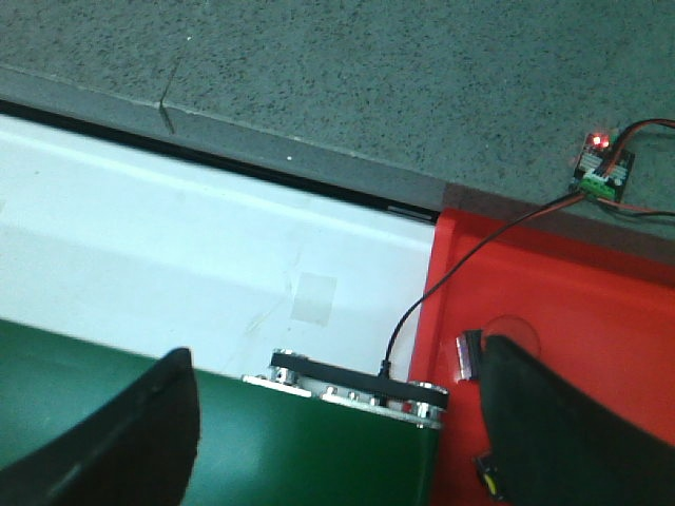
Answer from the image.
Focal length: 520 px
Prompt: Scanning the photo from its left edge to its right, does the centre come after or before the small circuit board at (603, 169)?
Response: before

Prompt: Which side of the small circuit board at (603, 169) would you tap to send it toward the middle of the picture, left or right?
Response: right

